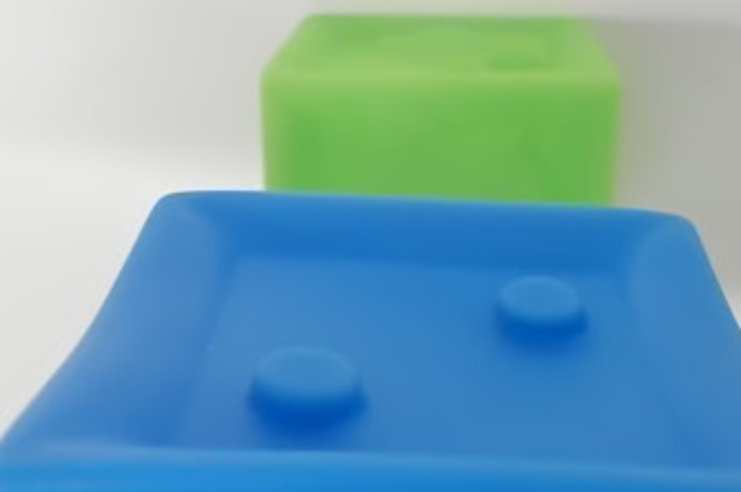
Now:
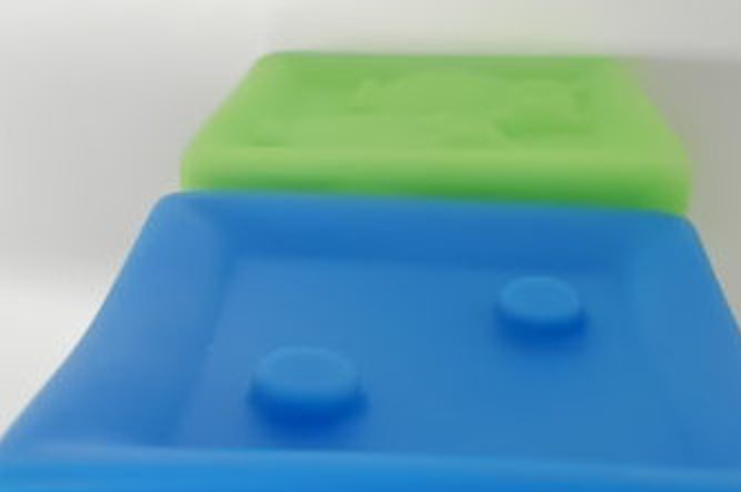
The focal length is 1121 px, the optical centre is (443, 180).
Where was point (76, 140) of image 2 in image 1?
[158, 85]
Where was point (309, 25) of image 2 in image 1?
out of view
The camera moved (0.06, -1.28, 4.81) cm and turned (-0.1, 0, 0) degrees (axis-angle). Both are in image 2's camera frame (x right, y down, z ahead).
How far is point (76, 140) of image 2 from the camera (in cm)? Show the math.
Match in image 1: (158, 85)
Lens distortion: small
Without the rotation = (158, 85) rotated by (0.1, 0, 0) degrees = (158, 83)
Shift in x = 158 - 76 = 82 px
Pixels from centre = 158 - 443 = -285 px
Depth = (focal length × move right - pixels from centre × move ahead) / shift = (1121 × 0.06 - (-285) × 4.81) / 82 = (67.26 - (-1370.85)) / 82 = 1438.11 / 82 = 17.5 cm
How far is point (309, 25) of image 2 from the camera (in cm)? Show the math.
Match in image 1: out of view, so can't triangulate
Estimated depth ≈ 16.9 cm
